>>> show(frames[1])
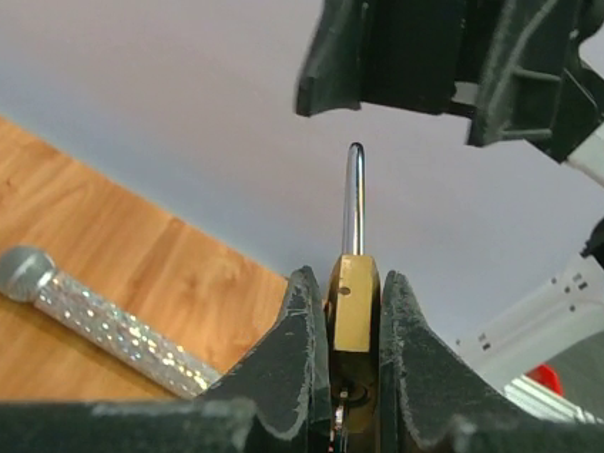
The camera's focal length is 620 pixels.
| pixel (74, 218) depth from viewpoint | 71.9 cm. |
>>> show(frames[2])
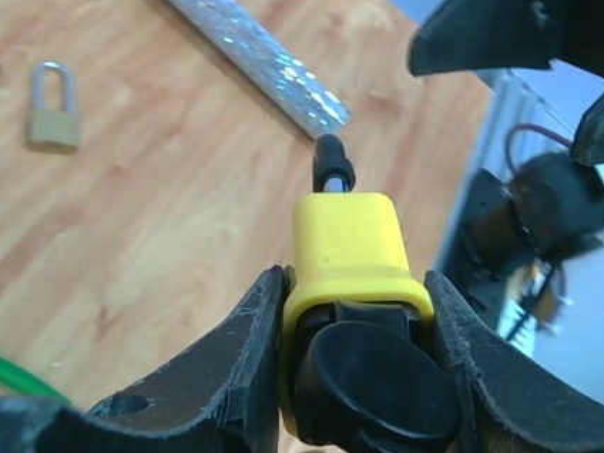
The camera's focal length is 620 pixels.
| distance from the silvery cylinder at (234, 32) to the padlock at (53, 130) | 17.4 cm. |
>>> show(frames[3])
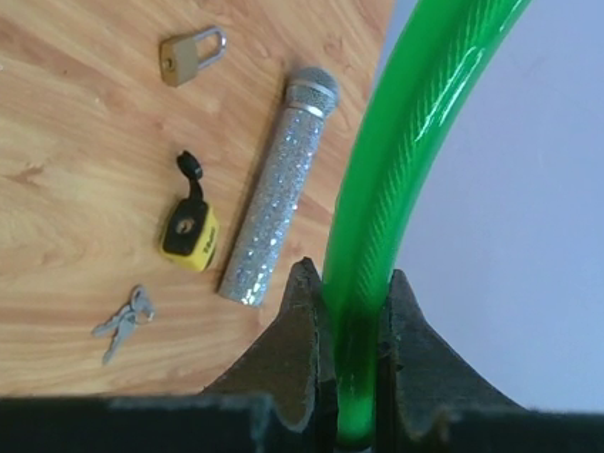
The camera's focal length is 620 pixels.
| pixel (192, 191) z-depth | 47.4 cm. |
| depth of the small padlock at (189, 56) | 42.8 cm. |
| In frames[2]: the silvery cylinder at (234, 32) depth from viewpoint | 51.9 cm. |
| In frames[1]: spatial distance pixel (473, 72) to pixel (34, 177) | 60.6 cm. |
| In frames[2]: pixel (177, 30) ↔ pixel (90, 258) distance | 22.5 cm. |
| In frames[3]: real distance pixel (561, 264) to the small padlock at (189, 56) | 56.1 cm. |
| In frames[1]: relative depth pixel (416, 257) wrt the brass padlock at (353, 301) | 78.7 cm. |
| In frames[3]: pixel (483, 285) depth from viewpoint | 80.2 cm. |
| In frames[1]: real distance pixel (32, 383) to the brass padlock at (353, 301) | 50.4 cm. |
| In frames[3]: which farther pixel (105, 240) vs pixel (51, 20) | Pixel (105, 240). |
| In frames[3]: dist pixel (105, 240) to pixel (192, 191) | 8.2 cm. |
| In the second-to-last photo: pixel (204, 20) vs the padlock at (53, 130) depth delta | 9.5 cm. |
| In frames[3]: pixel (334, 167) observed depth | 76.5 cm. |
